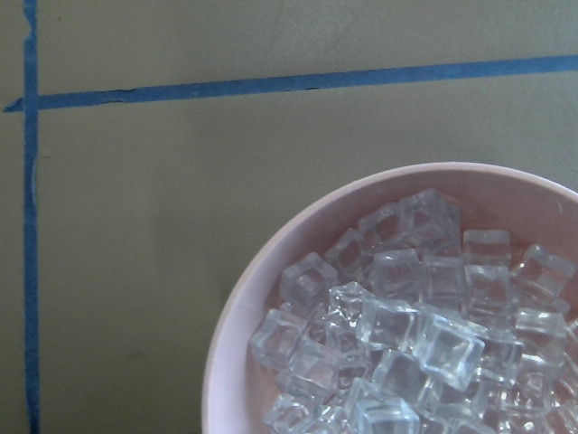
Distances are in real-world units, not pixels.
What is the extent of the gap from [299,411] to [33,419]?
188mm

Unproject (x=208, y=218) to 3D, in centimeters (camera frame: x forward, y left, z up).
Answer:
(27.5, 5.4, -0.2)

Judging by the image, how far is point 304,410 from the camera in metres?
0.21

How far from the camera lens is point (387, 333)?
20.8 centimetres

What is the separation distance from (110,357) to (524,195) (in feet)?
0.85

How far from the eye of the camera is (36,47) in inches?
11.33

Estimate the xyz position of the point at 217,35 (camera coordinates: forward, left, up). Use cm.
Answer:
(28.2, 4.9, 12.1)

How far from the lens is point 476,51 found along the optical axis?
0.27 m

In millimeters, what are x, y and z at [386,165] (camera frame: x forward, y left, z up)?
(271, -63, 33)

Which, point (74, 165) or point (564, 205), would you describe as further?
point (74, 165)

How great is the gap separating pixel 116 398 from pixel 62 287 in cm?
8.1

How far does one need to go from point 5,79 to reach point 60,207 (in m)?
0.10

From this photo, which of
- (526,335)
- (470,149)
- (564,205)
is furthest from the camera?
(470,149)

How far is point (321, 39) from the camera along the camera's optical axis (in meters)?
0.28

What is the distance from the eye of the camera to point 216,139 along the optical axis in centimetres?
27.8

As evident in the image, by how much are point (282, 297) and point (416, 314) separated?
0.226ft

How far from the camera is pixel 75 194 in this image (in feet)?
0.92

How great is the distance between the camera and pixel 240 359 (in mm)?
206

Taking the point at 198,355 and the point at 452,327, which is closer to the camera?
the point at 452,327

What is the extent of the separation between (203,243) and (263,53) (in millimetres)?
133

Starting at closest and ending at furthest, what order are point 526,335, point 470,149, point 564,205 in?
point 564,205 < point 526,335 < point 470,149

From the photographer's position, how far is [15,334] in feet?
0.91

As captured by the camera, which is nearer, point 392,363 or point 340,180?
point 392,363
